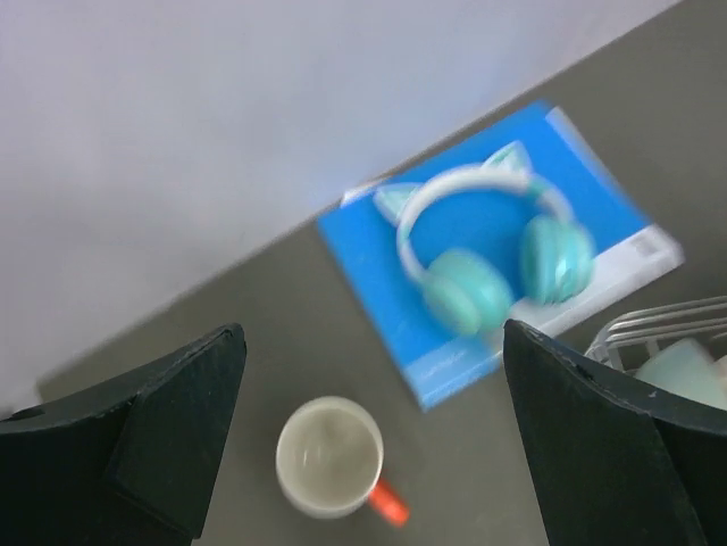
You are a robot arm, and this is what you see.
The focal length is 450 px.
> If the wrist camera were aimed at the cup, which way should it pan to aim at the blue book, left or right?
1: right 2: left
1
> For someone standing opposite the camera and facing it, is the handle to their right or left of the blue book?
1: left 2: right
2
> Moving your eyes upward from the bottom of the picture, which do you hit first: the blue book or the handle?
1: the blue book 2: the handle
2
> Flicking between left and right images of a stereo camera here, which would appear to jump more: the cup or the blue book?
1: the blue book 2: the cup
2
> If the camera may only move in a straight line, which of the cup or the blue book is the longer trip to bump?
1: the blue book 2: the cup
1
